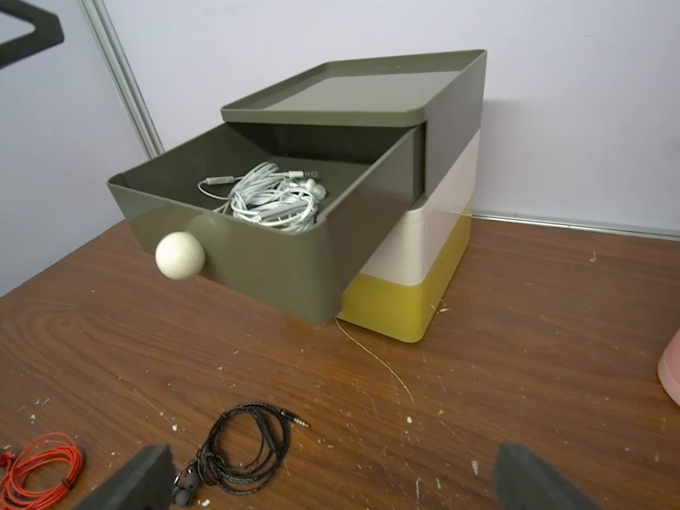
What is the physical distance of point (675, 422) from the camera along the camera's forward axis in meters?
0.279

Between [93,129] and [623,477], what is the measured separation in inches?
35.29

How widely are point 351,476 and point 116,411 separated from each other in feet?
0.847

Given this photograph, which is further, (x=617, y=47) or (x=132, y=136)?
(x=132, y=136)

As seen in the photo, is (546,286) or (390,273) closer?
(390,273)

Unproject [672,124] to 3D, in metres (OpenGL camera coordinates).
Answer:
(0.363, 0.133, -0.409)

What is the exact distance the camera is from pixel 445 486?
26.1cm

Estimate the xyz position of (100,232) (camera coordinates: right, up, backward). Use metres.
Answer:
(-0.507, 0.043, -0.714)

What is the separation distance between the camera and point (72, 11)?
2.059 feet

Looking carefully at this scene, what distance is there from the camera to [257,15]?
1.767ft

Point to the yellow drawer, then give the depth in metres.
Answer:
(388, 304), 0.347 metres

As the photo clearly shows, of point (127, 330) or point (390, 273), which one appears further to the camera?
point (127, 330)

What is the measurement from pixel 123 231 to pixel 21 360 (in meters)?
0.325

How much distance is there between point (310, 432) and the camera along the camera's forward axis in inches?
12.11

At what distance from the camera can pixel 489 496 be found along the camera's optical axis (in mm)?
253

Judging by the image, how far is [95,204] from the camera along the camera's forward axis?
2.291 feet

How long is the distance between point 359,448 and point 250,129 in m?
0.295

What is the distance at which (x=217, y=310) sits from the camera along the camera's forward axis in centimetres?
46.6

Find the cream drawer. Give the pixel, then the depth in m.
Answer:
[443, 195], 0.326 m
